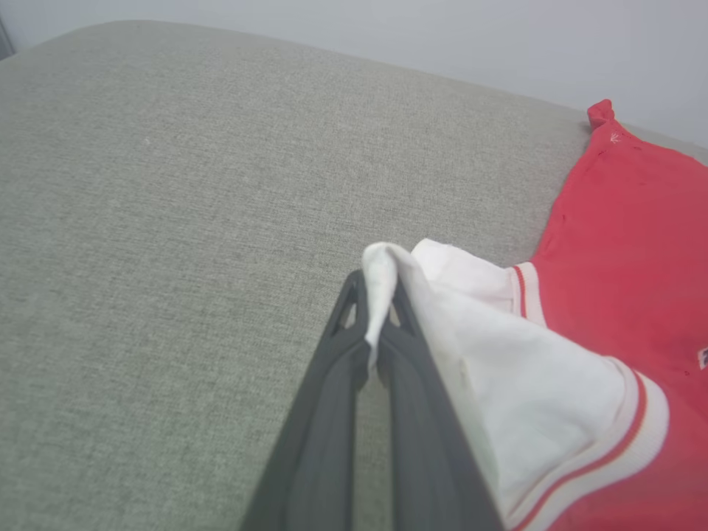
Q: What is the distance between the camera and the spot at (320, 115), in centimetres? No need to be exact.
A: Seen from the camera, the spot at (320, 115) lies at a depth of 27 centimetres.
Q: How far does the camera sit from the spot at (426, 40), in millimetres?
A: The estimated depth of the spot at (426, 40) from the camera is 513 millimetres.
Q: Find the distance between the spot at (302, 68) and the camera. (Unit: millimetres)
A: From the viewpoint of this photo, the spot at (302, 68) is 325 millimetres away.
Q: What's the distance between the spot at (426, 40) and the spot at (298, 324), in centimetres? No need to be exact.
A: The segment joining the spot at (426, 40) and the spot at (298, 324) has a length of 52 centimetres.
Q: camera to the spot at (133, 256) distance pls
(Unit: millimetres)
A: The estimated depth of the spot at (133, 256) from the camera is 173 millimetres.
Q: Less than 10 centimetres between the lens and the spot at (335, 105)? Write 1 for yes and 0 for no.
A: 0
